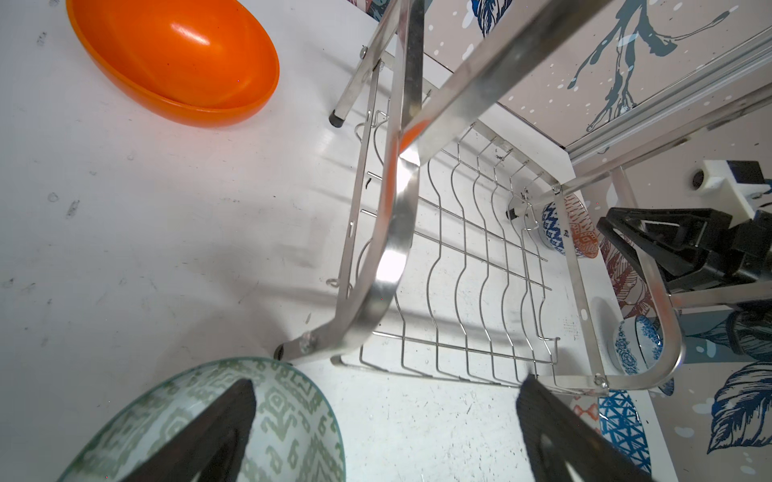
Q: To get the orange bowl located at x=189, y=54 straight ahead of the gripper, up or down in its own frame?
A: Shift up.
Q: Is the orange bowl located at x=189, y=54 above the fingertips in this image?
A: Yes.
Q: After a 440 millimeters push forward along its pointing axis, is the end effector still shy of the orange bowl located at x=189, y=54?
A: no
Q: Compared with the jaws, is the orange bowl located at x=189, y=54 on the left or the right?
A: The answer is left.
